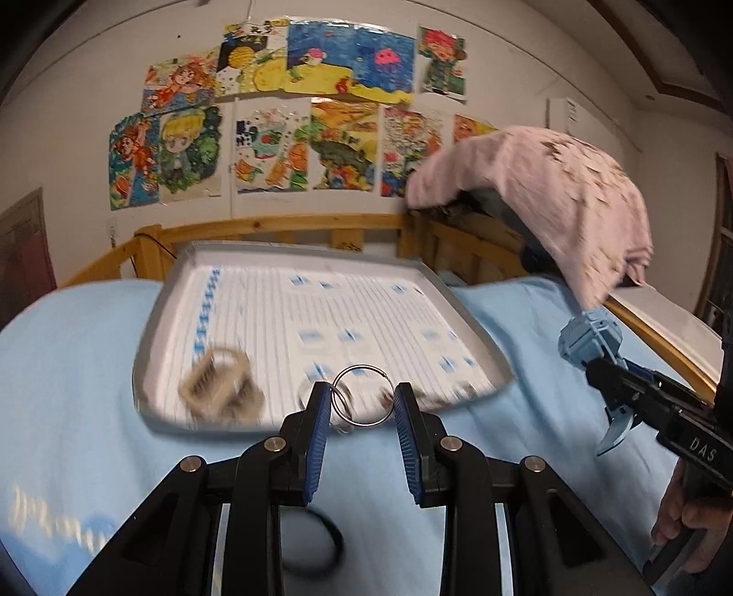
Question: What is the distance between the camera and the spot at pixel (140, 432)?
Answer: ~14.9 cm

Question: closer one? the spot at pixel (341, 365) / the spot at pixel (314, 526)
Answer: The spot at pixel (314, 526)

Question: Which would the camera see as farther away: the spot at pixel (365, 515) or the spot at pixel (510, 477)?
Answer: The spot at pixel (365, 515)

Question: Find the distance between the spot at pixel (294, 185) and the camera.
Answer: ~92.2 cm

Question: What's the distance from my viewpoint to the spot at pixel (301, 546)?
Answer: ~13.5 cm

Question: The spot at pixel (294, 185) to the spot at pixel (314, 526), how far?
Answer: ~101.5 cm

